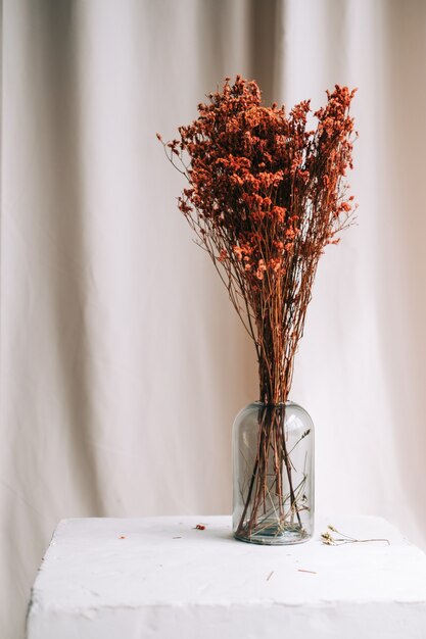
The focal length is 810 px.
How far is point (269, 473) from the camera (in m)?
1.309
